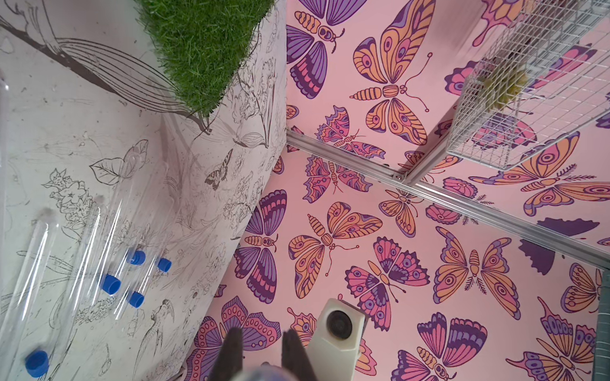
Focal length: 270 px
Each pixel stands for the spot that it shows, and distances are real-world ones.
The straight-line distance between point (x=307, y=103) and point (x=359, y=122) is 15 cm.
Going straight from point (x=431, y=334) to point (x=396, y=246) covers 22 cm.
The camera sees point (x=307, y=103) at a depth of 76 cm.
